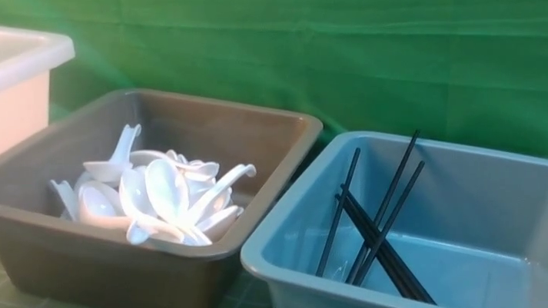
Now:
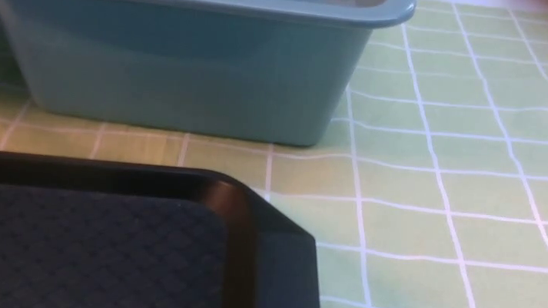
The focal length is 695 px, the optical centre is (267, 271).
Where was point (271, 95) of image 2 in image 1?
out of view
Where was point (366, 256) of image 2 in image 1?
out of view
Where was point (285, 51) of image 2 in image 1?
out of view
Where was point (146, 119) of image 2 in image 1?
out of view
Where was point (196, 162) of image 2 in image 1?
out of view
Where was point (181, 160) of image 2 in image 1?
out of view
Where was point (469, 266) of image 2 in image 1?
out of view
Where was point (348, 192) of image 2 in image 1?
out of view
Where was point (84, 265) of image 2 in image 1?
out of view
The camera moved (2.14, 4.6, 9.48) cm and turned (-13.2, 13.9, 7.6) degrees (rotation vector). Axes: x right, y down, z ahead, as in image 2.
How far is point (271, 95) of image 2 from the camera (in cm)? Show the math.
Same point in image 1: out of view, so can't triangulate
Estimated depth ≈ 36.5 cm
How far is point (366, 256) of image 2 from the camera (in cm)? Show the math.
Same point in image 1: out of view, so can't triangulate
Estimated depth ≈ 33.2 cm
